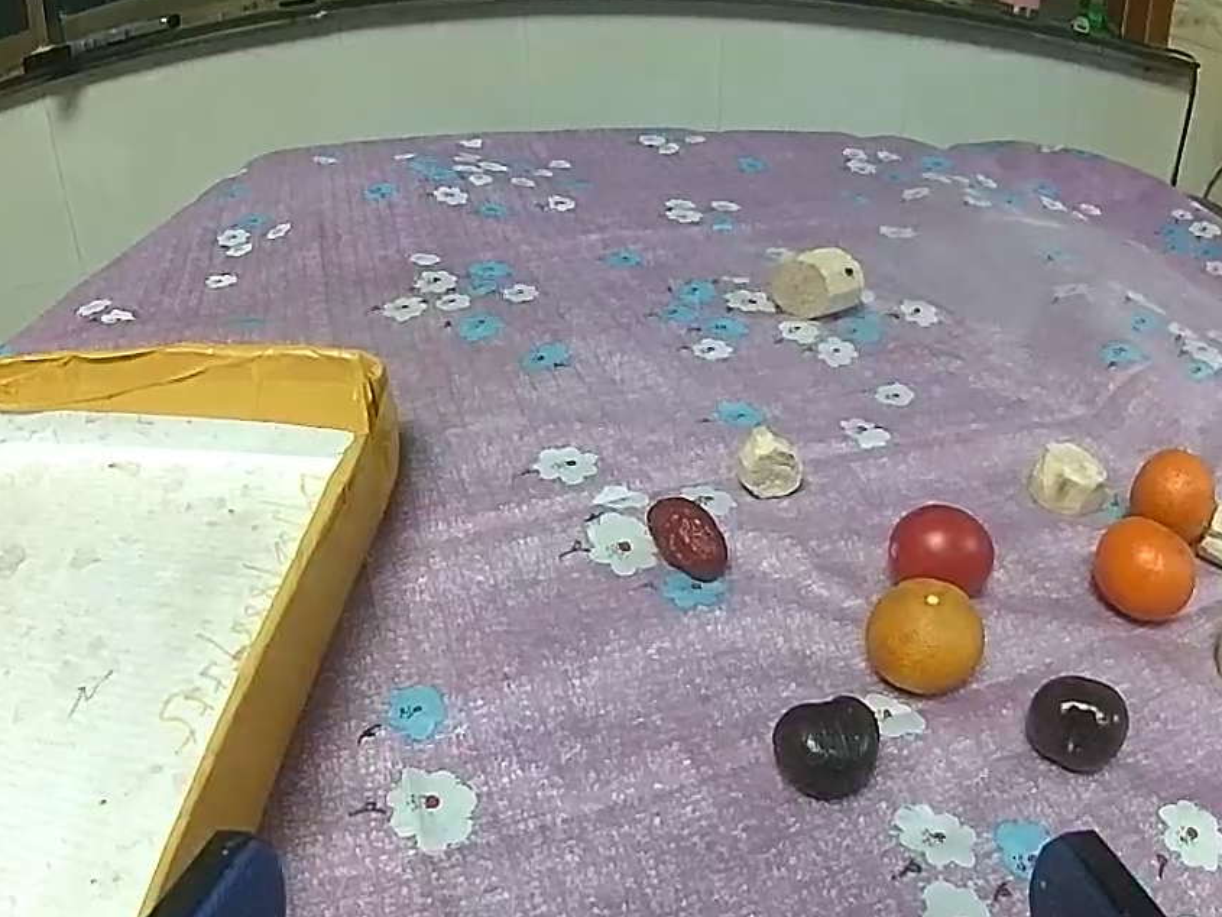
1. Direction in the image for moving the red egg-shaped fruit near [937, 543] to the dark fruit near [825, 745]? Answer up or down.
down
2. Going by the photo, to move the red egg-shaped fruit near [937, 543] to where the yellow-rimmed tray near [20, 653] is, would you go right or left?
left
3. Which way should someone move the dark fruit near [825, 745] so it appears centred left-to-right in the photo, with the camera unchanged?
left
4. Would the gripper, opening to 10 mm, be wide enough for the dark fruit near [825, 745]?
no
